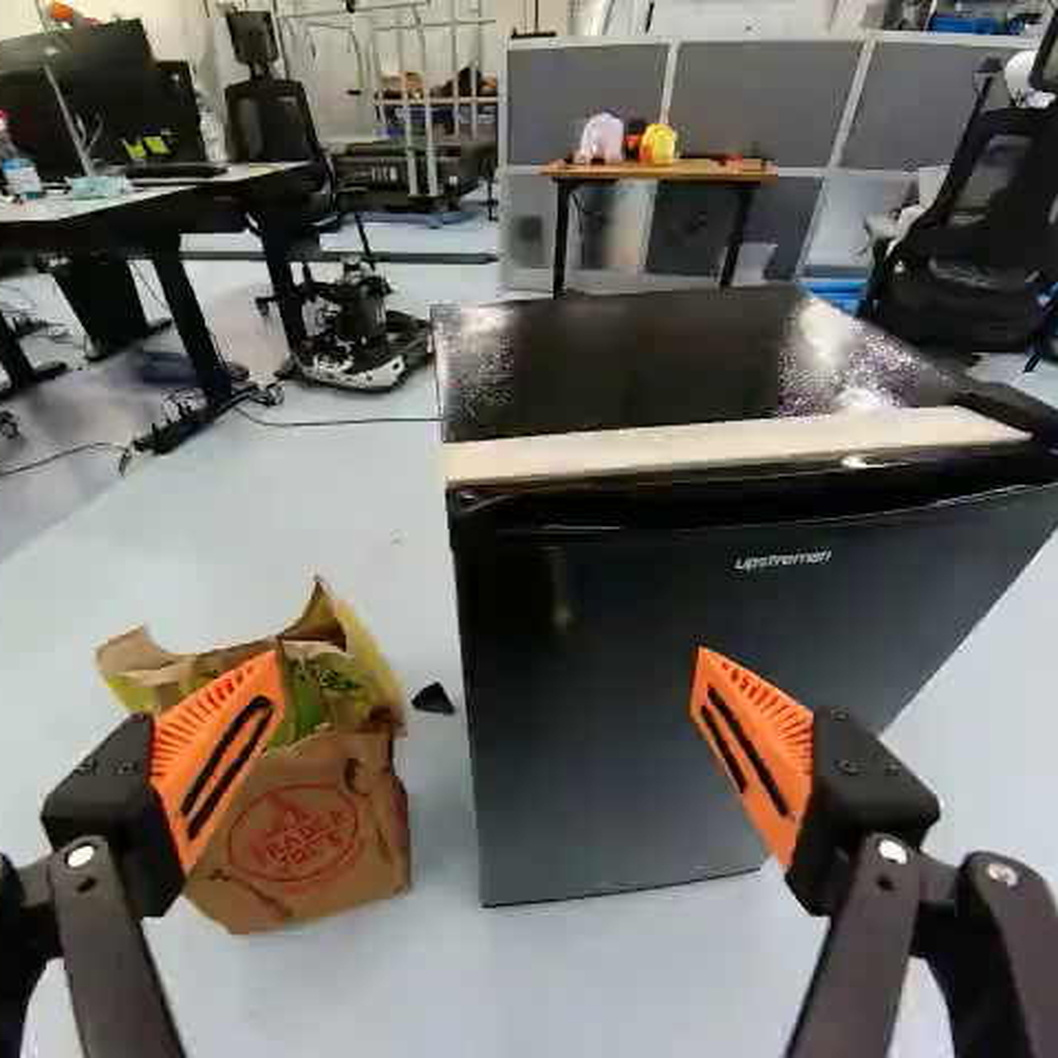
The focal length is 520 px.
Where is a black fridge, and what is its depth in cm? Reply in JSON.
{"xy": [605, 684], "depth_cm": 43.7}
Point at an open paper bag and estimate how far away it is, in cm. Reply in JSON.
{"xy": [307, 834], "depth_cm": 73.1}
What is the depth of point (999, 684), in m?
1.076
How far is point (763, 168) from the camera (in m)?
2.235
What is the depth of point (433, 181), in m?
4.562
